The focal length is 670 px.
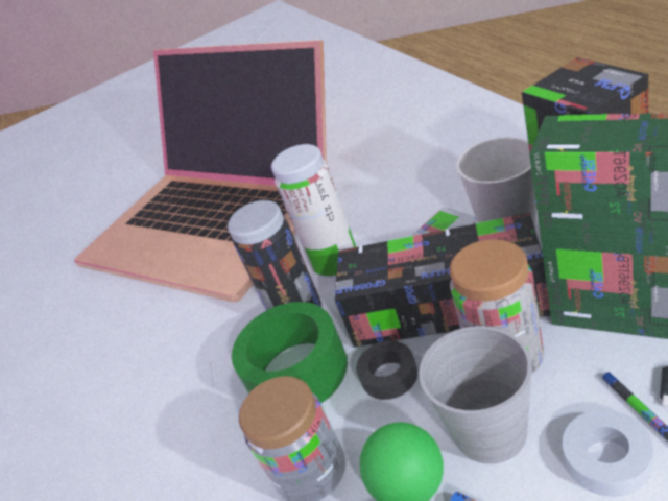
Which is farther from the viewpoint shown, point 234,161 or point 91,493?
point 234,161

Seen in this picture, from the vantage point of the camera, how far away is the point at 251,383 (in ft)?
2.068

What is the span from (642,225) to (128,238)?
0.703 metres

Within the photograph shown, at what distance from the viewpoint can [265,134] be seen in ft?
3.125

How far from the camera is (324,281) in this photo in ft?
2.581

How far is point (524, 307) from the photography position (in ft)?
1.791

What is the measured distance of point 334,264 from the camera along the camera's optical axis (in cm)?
77.1

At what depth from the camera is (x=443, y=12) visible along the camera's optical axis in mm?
2749

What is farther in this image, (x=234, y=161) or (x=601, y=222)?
(x=234, y=161)

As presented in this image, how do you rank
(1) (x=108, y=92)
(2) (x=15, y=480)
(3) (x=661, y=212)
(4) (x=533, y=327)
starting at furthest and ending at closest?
(1) (x=108, y=92) > (2) (x=15, y=480) > (4) (x=533, y=327) > (3) (x=661, y=212)

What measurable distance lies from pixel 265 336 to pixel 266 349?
1.5cm

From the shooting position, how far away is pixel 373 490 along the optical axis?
1.677 feet

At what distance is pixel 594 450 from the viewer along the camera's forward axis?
0.529m

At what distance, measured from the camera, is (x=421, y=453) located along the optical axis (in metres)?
0.505

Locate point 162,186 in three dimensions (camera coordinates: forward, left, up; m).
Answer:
(1.067, 0.274, 0.102)

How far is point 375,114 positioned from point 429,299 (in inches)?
19.81

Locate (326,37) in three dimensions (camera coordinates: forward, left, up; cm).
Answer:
(139.1, 1.6, 44.4)

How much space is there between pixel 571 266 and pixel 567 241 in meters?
0.029

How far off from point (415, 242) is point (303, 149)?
162 millimetres

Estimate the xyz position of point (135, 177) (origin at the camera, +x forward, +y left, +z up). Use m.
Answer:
(1.146, 0.341, 0.124)

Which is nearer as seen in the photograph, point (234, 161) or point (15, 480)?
point (15, 480)

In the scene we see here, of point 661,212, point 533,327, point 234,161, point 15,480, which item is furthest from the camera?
point 234,161

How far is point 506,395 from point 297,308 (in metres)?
0.229
